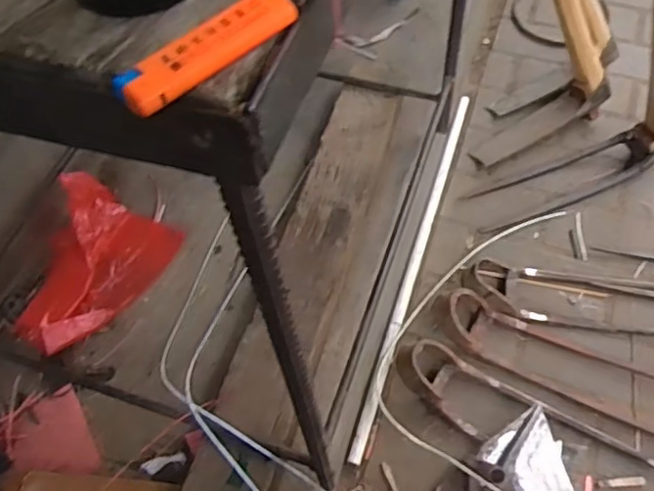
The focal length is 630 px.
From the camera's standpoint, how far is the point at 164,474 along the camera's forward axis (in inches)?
31.14

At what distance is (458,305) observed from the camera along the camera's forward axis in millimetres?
1054

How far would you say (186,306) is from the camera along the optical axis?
0.92 meters

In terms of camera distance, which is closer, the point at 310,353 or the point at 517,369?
the point at 310,353

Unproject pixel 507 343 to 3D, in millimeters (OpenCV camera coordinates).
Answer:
(305, 166, 1056)

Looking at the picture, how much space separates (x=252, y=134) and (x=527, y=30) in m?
1.42

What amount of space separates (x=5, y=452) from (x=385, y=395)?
0.55 m

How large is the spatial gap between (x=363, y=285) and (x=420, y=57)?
1.636 ft

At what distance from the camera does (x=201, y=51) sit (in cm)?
24.9

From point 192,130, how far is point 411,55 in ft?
3.21

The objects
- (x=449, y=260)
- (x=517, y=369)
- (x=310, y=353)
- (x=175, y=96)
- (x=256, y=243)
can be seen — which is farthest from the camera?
(x=449, y=260)

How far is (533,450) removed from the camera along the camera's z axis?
920 mm

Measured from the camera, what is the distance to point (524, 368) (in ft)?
3.39

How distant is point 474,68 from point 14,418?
3.915 ft

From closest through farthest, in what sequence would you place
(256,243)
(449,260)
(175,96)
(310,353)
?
(175,96) → (256,243) → (310,353) → (449,260)

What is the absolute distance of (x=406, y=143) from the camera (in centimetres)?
107.2

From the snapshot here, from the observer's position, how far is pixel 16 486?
2.615 ft

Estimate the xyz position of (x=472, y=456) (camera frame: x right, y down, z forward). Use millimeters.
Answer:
(216, 312, 929)

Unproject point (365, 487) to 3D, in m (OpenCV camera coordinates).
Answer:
(0.058, 0.365, 0.946)

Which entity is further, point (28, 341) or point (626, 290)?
point (626, 290)

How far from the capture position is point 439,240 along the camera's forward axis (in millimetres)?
1174

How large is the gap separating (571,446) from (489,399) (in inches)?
5.46

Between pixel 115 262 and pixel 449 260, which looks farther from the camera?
pixel 449 260
